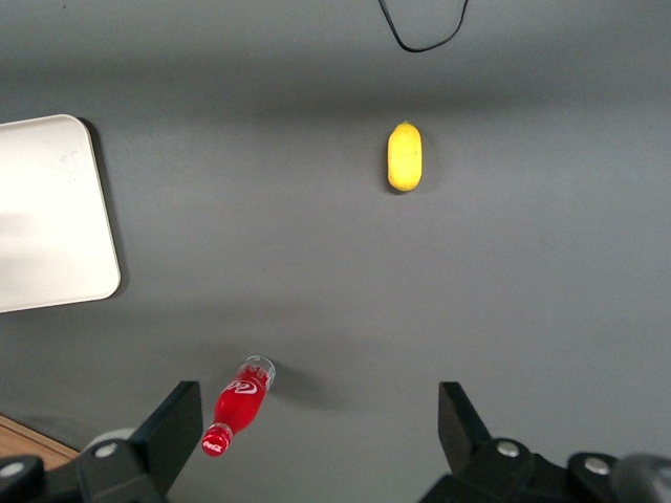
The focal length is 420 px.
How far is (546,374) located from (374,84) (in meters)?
0.478

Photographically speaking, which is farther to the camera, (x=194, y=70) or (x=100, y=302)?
(x=100, y=302)

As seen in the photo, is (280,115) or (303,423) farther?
(303,423)

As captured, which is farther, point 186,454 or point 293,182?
point 293,182

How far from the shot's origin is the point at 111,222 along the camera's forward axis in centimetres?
59.1

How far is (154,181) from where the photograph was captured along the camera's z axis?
1.907ft

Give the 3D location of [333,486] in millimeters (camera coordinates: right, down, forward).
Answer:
(-12, 367, 642)

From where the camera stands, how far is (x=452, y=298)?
1.941ft

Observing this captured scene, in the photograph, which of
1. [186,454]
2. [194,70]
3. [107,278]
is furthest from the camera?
[107,278]

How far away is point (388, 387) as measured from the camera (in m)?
0.614

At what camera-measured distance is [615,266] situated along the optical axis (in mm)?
582

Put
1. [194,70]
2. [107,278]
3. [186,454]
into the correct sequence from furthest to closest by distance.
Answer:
[107,278], [194,70], [186,454]

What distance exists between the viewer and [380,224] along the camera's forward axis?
57.9cm

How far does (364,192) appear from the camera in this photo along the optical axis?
1.882 ft

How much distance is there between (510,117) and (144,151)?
1.631 ft

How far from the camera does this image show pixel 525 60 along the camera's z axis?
544 millimetres

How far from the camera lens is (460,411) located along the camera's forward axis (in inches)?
4.78

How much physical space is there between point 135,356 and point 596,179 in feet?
2.290

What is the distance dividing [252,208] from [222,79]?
0.174 m

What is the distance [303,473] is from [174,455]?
0.588m

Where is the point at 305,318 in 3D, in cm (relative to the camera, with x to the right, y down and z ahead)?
(-5.2, 10.1, 60.3)

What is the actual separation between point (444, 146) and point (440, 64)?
10.4cm

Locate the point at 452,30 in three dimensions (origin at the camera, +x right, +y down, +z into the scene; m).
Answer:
(0.143, -0.281, 0.540)
